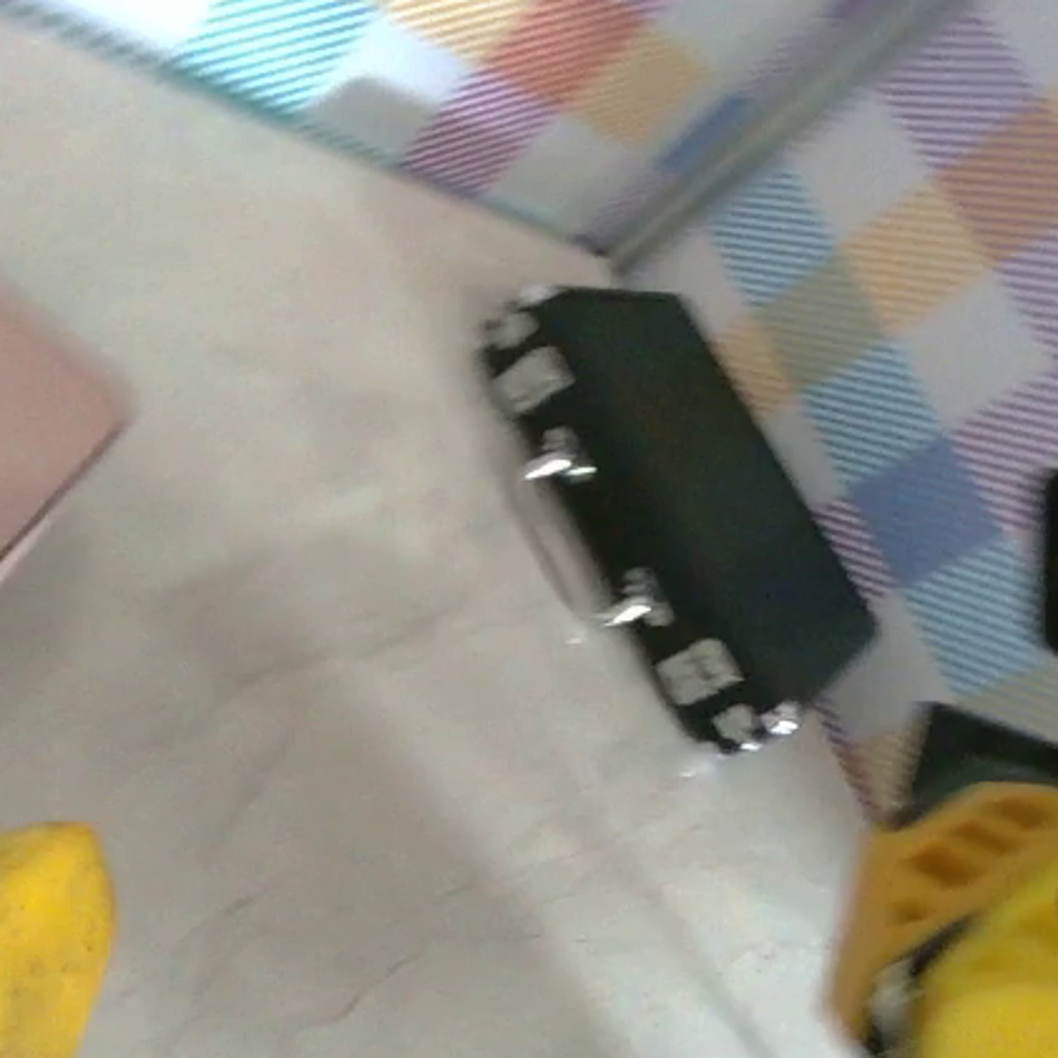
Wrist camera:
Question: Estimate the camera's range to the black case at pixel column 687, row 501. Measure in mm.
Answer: Estimated at 579 millimeters.

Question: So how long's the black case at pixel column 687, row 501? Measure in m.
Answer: I make the black case at pixel column 687, row 501 about 0.280 meters.

